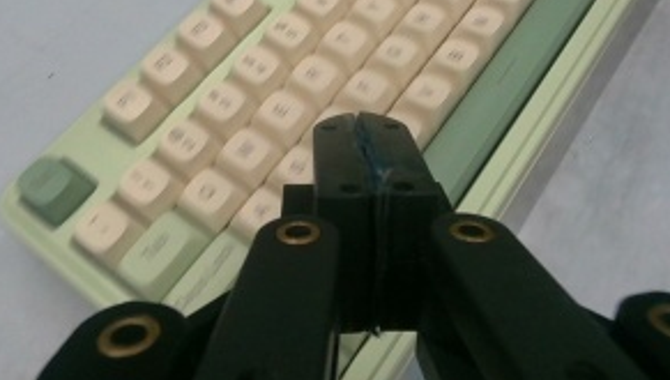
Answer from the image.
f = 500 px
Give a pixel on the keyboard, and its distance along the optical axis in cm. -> (325, 61), 17.9cm
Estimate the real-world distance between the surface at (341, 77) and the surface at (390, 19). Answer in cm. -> 3.1cm.
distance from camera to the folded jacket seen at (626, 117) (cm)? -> I'd need a view that shows the folded jacket, and this one doesn't.
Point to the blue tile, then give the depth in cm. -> I'd need a view that shows the blue tile, and this one doesn't.
